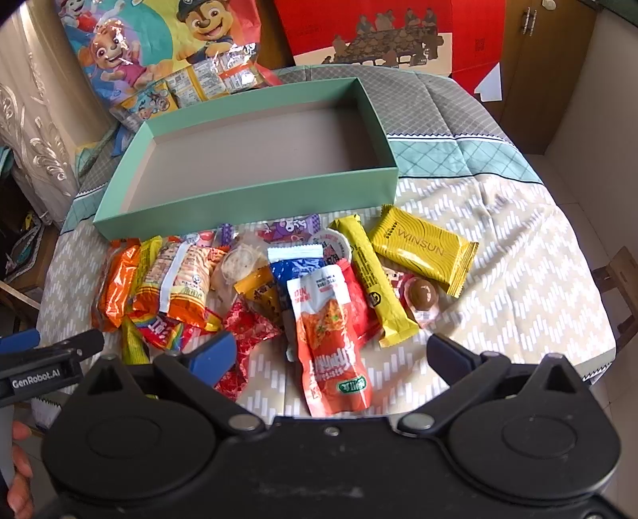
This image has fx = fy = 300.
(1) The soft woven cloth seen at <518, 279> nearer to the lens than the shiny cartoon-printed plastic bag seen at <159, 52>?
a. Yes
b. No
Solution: a.
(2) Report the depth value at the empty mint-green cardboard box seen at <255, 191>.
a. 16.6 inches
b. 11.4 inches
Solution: b.
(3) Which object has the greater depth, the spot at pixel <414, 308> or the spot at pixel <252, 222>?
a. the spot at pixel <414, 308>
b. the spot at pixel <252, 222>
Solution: b.
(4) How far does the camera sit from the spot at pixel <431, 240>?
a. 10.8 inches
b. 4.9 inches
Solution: a.
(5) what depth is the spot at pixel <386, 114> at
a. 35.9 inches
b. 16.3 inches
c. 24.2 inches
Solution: b.
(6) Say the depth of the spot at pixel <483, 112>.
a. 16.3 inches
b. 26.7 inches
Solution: a.
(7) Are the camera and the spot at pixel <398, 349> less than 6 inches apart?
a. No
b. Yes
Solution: a.
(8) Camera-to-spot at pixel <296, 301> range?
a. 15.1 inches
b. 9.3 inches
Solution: b.
